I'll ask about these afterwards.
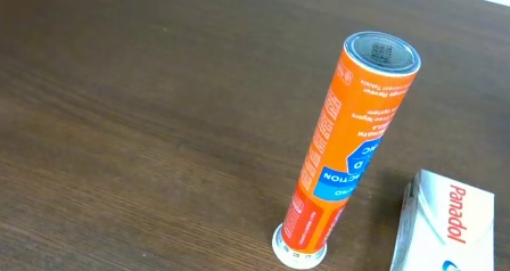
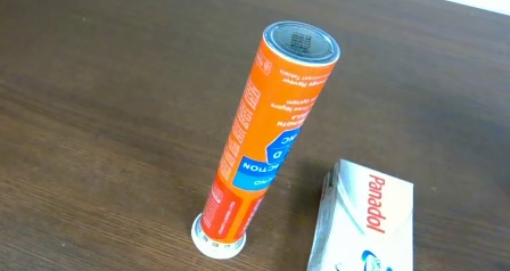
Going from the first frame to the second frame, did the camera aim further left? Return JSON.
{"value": "no"}
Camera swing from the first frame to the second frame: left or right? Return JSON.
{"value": "right"}
